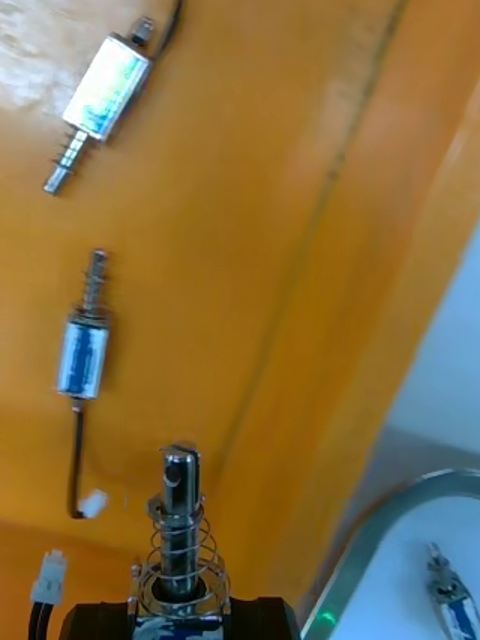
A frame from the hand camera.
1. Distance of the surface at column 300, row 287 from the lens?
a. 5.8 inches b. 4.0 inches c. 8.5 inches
c
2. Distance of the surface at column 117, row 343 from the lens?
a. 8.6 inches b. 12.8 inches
a
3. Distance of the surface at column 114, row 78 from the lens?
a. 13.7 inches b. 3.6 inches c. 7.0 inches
c
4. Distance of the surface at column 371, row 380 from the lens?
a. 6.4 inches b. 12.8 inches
a
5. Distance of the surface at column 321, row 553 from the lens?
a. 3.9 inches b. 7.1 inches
b
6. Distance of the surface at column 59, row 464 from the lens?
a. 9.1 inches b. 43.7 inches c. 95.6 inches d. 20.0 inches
a
